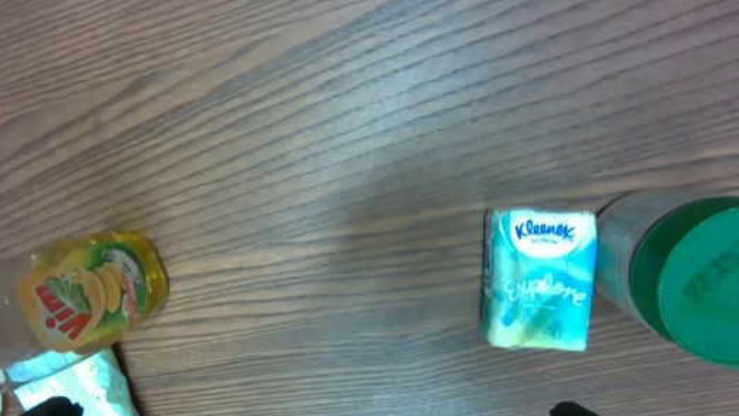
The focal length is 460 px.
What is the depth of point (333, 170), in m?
0.275
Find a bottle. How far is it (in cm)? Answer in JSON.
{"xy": [2, 321], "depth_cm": 18.8}
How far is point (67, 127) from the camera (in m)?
0.300
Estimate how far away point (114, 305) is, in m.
0.253
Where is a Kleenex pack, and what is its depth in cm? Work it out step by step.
Location: (543, 242)
Opposite edges: (534, 347), (542, 210)
Size in pixels = √((542 - 534)² + (347 - 210)²) = 137 px
Real size ≈ 7.4 cm
Depth = focal length · real size / size in pixels = 460 · 7.4 / 137 = 24.8 cm
